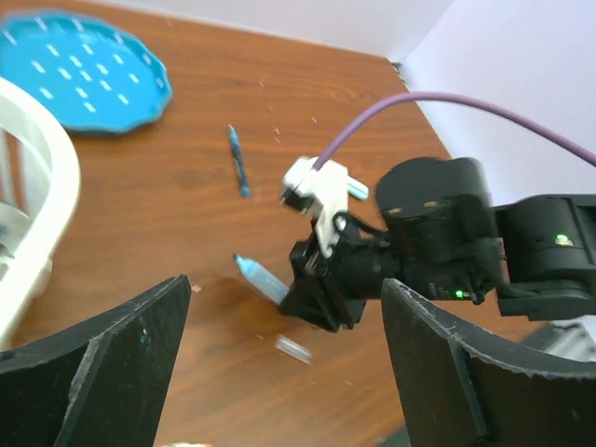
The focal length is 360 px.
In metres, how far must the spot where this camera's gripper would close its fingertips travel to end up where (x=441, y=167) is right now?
0.14

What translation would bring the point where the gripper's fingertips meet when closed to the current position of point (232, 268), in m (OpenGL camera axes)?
(-0.076, -0.025, -0.281)

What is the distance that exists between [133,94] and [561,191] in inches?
30.68

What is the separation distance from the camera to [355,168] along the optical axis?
0.63 metres

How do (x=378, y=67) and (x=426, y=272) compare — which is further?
(x=378, y=67)

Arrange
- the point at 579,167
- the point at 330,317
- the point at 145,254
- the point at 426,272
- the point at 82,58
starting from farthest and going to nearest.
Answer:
1. the point at 579,167
2. the point at 82,58
3. the point at 145,254
4. the point at 330,317
5. the point at 426,272

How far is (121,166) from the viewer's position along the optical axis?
426 mm

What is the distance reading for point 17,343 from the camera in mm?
302

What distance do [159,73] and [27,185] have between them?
0.28m

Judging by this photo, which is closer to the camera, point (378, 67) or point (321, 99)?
point (321, 99)

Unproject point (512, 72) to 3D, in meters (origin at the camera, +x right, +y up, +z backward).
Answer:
(0.438, 0.324, -0.754)

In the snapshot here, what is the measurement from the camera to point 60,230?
0.21m

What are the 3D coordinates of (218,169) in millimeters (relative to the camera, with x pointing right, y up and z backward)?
(-116, 78, -491)

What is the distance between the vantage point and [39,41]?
0.44m

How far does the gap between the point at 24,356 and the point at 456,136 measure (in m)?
0.94

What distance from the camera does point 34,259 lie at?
196mm

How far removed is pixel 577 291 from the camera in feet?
0.74

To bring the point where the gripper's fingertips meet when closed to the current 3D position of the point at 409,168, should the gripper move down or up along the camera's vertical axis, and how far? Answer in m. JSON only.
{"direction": "up", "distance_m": 0.063}

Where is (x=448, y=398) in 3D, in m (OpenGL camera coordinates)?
(0.032, -0.038, -0.081)

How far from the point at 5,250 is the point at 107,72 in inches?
10.89

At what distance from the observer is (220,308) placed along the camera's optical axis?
1.309 feet

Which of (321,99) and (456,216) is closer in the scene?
(456,216)

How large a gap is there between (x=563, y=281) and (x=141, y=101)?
49.4 centimetres

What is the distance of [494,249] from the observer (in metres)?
0.24

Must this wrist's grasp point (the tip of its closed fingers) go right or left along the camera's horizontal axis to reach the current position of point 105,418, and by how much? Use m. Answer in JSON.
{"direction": "left", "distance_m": 0.039}

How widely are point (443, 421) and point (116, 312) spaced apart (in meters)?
0.09

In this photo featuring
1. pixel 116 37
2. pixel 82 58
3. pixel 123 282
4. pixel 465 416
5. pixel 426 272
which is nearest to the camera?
pixel 465 416
